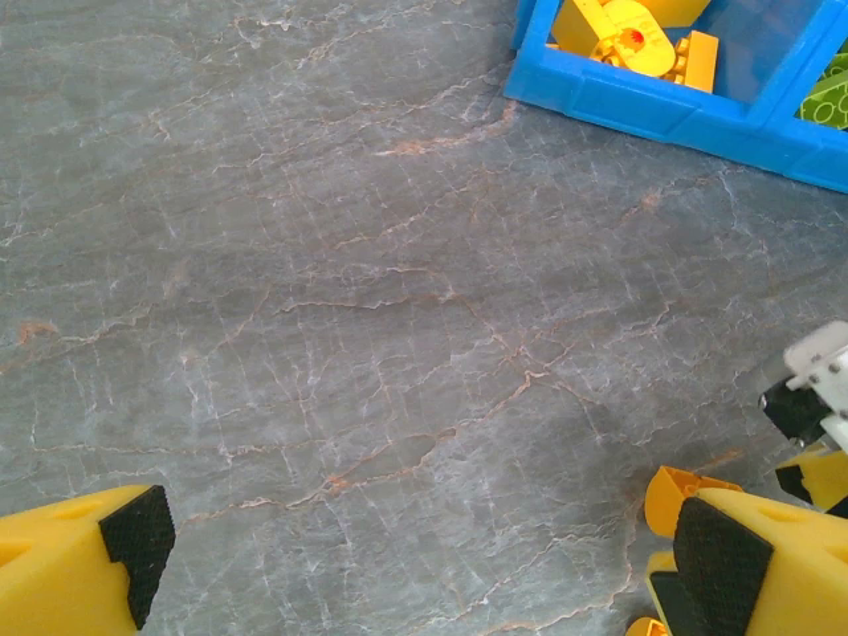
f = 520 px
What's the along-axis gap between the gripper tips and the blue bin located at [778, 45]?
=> The blue bin located at [778, 45]: 26.5 centimetres.
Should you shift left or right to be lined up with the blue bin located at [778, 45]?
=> Should be right.
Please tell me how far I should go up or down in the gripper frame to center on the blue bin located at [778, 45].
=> Move the gripper 8.4 centimetres up.
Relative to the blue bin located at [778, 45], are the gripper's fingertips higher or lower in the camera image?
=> The gripper's fingertips are lower in the camera image.
